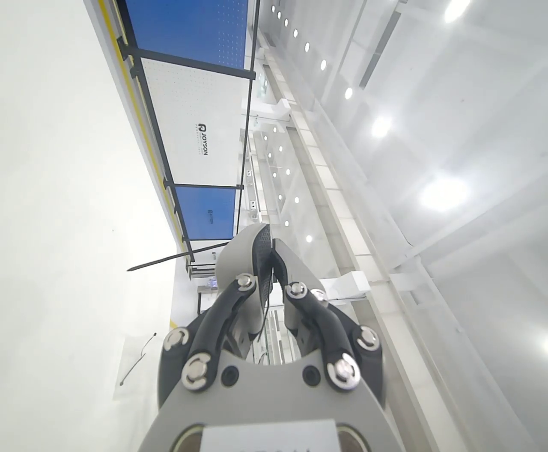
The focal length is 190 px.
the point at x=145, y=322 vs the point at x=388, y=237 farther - The point at x=388, y=237.
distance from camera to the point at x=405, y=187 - 3.4 meters.
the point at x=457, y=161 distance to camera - 2.8 meters.
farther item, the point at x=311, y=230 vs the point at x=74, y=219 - The point at x=311, y=230.
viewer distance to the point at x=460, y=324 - 2.7 meters.
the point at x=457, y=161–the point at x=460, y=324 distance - 2.4 meters.
